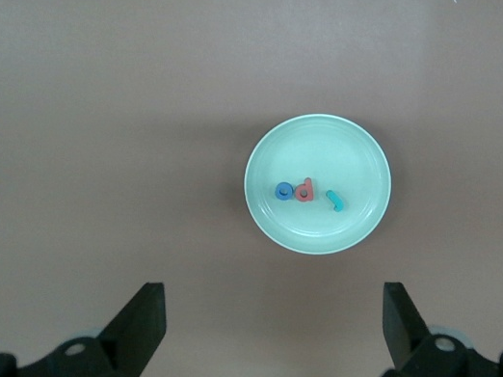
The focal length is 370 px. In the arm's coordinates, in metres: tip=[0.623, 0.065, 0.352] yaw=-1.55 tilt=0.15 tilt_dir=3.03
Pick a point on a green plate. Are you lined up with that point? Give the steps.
Green plate: at (327, 149)
Going straight down, the gripper lands at: (296, 133)
Error right in the image ≈ 0.043 m
Error up in the image ≈ -0.024 m
Image right, in the arm's axes = (cos(yaw), sin(yaw)) = (cos(-1.55), sin(-1.55)) = (0.021, -1.000)
Image up, in the arm's axes = (-sin(yaw), cos(yaw)) = (1.000, 0.021)
Move = error right × image right + error up × image up = 0.043 × (0.021, -1.000) + (-0.024) × (1.000, 0.021) = (-0.023, -0.044) m
Goal = tip + move = (0.623, 0.065) + (-0.023, -0.044) = (0.600, 0.021) m
Length of the move = √((-0.023)² + (-0.044)²) = 0.050 m
Lined up (within 0.02 m)? 0.050 ≥ 0.02, so no
